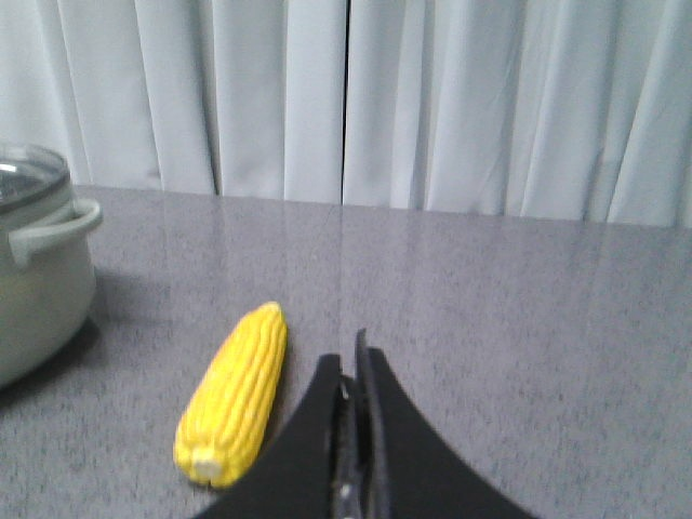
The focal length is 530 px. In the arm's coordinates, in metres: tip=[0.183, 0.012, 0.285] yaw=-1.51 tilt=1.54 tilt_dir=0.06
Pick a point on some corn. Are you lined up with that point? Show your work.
Corn: pixel (222, 426)
Going straight down, the gripper lands: below the picture
Error right in the picture ~ -0.074 m
Error up in the picture ~ 0.151 m
Picture right, in the arm's axes = (cos(yaw), sin(yaw)) = (cos(-1.51), sin(-1.51)) = (0.061, -0.998)
Picture up, in the arm's axes = (-sin(yaw), cos(yaw)) = (0.998, 0.061)
Move = error right * picture right + error up * picture up = -0.074 * (0.061, -0.998) + 0.151 * (0.998, 0.061) = (0.146, 0.083) m
Target = tip + move = (0.183, 0.012) + (0.146, 0.083) = (0.329, 0.095) m
Length of the move = sqrt(0.146**2 + 0.083**2) = 0.168 m
Lined up (within 0.02 m)? 0.168 >= 0.02, so no
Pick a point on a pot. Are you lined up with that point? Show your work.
Pot: pixel (47, 270)
Going straight down, the gripper lands: below the picture
Error right in the picture ~ -0.216 m
Error up in the picture ~ 0.254 m
Picture right, in the arm's axes = (cos(yaw), sin(yaw)) = (cos(-1.51), sin(-1.51)) = (0.061, -0.998)
Picture up, in the arm's axes = (-sin(yaw), cos(yaw)) = (0.998, 0.061)
Move = error right * picture right + error up * picture up = -0.216 * (0.061, -0.998) + 0.254 * (0.998, 0.061) = (0.240, 0.231) m
Target = tip + move = (0.183, 0.012) + (0.240, 0.231) = (0.423, 0.243) m
Length of the move = sqrt(0.240**2 + 0.231**2) = 0.333 m
Lined up (within 0.02 m)? 0.333 >= 0.02, so no
